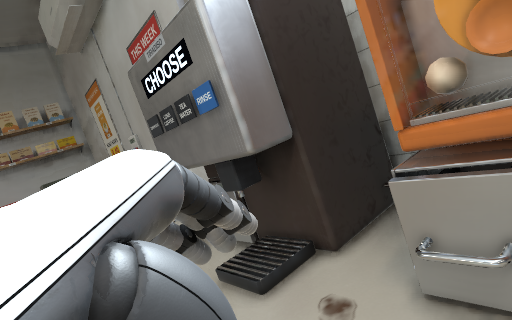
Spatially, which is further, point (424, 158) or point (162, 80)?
point (162, 80)

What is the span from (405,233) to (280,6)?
494 mm

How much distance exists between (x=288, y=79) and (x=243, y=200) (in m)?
0.367

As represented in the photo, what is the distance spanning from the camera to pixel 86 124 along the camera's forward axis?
3315 millimetres

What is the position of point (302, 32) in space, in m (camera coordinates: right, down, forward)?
(0.099, -0.273, 0.698)

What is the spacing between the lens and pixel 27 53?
3.302 metres

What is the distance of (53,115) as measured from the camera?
10.614ft

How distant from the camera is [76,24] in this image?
84.13 inches

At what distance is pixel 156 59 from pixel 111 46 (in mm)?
1694

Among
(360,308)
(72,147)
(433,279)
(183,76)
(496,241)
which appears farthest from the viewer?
(72,147)

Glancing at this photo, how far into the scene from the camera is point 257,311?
0.578m

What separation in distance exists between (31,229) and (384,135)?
36.73 inches

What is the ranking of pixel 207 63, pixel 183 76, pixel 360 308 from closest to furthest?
pixel 360 308
pixel 207 63
pixel 183 76

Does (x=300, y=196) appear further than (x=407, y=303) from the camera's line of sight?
Yes

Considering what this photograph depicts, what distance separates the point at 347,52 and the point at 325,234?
0.434 meters

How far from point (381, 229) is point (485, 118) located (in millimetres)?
393

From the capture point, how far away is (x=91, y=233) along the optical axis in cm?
9.3

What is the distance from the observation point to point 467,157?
1.296 ft

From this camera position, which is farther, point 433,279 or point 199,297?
point 433,279

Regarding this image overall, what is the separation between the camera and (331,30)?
75.9cm

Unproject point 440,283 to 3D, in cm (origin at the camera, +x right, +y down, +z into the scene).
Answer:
(24.7, 16.5, 43.6)

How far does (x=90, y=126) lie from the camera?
10.583 ft

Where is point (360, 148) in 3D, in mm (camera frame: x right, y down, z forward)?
(247, -27, 772)
